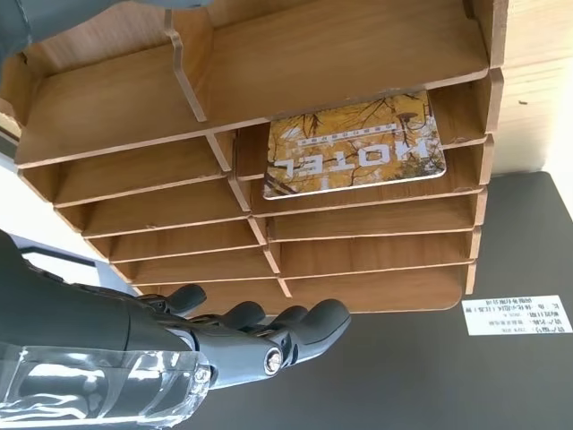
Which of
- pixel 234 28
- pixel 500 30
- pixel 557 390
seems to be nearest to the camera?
pixel 500 30

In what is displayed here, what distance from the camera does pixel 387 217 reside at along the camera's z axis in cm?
18.5

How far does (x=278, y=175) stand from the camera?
0.12m

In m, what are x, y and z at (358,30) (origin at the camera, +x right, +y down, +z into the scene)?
(0.025, -0.065, 0.140)

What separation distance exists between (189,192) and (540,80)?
0.763 ft

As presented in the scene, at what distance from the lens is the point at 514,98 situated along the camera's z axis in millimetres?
276

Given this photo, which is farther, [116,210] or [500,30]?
[116,210]

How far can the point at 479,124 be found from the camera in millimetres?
144

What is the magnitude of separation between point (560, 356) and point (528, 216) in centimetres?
11.8

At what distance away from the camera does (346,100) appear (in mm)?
131

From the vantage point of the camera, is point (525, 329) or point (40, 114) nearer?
point (40, 114)

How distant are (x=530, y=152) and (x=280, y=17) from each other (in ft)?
0.93

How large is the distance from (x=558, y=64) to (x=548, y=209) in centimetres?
13.6

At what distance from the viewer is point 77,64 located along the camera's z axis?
0.18 metres

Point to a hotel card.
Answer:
(358, 144)

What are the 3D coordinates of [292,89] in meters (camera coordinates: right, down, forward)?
(0.002, -0.045, 0.139)

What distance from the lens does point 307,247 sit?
215mm

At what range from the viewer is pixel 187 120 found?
0.487ft
